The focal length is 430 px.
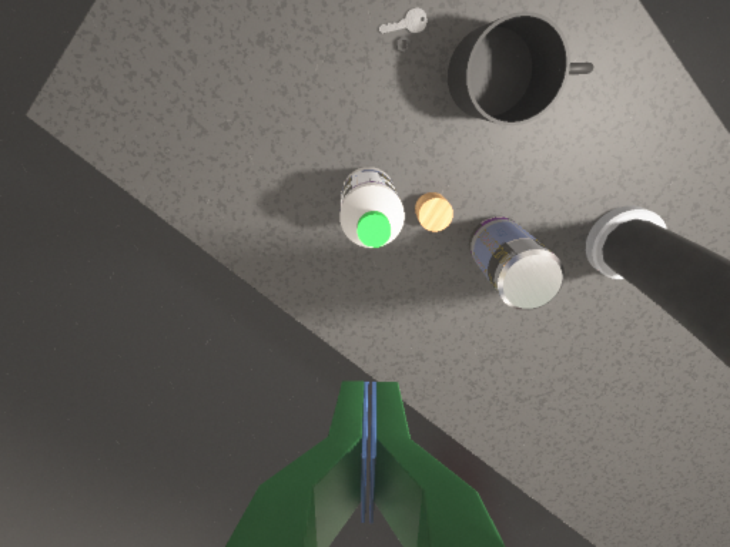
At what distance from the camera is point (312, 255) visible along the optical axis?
53.6 cm

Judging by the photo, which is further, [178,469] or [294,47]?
[178,469]

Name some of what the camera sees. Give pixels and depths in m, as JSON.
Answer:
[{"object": "nut", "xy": [408, 44], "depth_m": 0.441}, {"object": "mug", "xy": [512, 69], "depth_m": 0.455}, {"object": "can", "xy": [516, 264], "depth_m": 0.416}, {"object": "key", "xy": [408, 22], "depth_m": 0.436}, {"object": "cylinder", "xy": [434, 211], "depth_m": 0.488}, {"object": "bottle", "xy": [371, 208], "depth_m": 0.389}]

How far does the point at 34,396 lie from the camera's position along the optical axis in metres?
1.393

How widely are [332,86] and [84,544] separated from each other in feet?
6.679

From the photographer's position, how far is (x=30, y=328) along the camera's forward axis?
4.244 ft

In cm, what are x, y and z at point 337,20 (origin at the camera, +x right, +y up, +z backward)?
(-2.8, 25.4, -43.6)

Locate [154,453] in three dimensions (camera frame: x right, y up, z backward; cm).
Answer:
(-72.9, -62.5, -150.5)

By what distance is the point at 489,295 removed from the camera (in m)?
0.566

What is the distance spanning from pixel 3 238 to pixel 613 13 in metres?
1.451

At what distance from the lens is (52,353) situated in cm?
133.1

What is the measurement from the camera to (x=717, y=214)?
0.531 metres

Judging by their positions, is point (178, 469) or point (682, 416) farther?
point (178, 469)

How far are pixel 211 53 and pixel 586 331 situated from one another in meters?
0.571

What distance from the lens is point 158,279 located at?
1.244 metres

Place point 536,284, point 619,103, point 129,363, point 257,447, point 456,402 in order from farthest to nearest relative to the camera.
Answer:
point 257,447, point 129,363, point 456,402, point 619,103, point 536,284

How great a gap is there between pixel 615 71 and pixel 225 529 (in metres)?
1.879

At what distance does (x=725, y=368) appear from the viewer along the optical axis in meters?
0.626
